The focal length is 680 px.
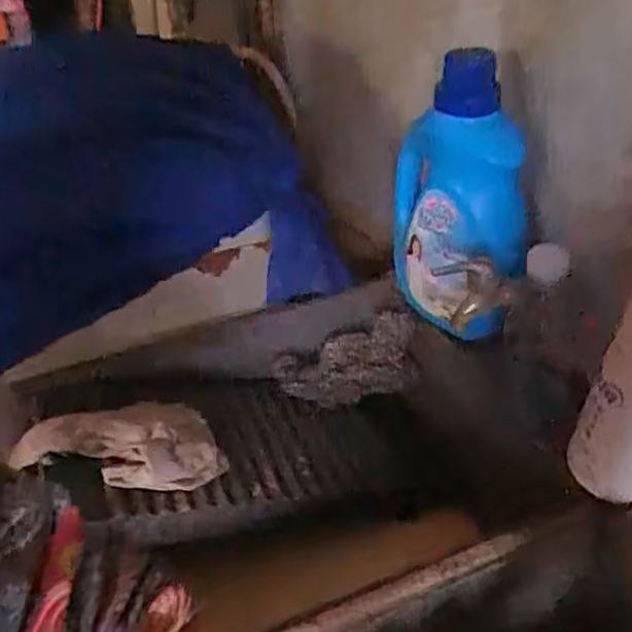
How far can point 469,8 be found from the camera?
0.700 m

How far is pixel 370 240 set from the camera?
114.5cm

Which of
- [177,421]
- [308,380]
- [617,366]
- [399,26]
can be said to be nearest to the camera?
[617,366]

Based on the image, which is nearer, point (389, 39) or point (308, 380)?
point (389, 39)

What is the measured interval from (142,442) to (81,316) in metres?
0.169

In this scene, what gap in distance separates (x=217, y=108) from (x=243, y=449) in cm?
38.4

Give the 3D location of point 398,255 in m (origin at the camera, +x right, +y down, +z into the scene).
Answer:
(0.093, -0.068, 0.761)

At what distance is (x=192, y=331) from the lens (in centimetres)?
79.2

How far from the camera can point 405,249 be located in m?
0.730

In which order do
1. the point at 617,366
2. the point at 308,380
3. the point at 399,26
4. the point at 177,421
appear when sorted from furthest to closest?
the point at 308,380 > the point at 177,421 > the point at 399,26 > the point at 617,366

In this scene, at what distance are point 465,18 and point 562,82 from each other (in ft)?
0.649

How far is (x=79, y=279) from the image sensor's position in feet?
2.198

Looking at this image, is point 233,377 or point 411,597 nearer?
point 411,597

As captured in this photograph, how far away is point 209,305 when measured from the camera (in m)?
0.855

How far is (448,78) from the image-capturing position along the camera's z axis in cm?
59.6

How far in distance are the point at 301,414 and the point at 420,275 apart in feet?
0.710

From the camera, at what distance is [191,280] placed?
2.623ft

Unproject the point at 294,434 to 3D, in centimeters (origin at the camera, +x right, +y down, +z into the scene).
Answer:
(-2.5, 13.9, 79.2)

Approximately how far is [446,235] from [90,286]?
1.194 ft

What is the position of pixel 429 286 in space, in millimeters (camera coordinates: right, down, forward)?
(119, -31, 710)

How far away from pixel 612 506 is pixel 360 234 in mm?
662

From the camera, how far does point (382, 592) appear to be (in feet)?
1.685
